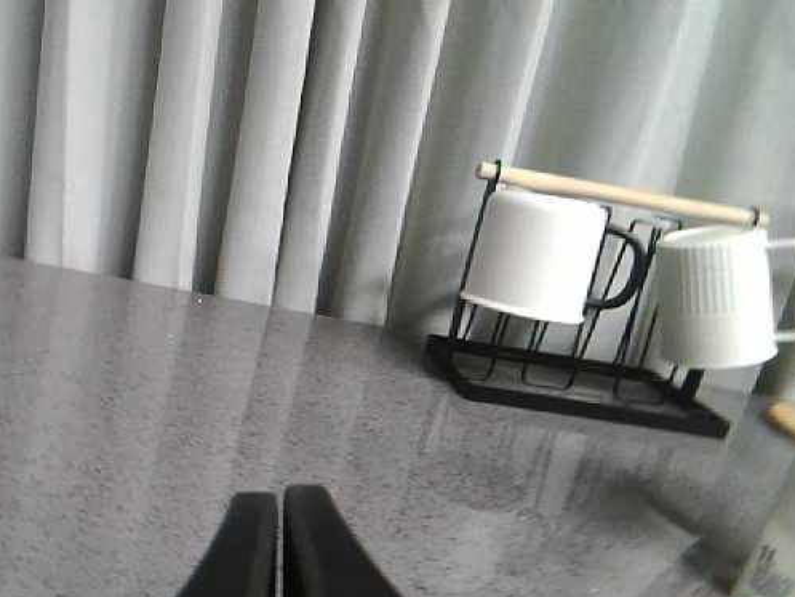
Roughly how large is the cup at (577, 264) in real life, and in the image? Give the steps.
Physical span ~ 12.9 cm
Endpoints: (478, 241), (641, 279)
Span in the image = sqrt((641 - 478)**2 + (279 - 241)**2) = 167 px
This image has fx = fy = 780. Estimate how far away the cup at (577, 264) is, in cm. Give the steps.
Distance = focal length * physical span / span in the image = 780 * 12.9 / 167 = 60.3 cm
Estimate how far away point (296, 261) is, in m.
0.778
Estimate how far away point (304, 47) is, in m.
0.709
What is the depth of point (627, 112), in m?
0.716
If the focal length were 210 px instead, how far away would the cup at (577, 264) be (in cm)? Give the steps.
Distance = focal length * physical span / span in the image = 210 * 12.9 / 167 = 16.2 cm
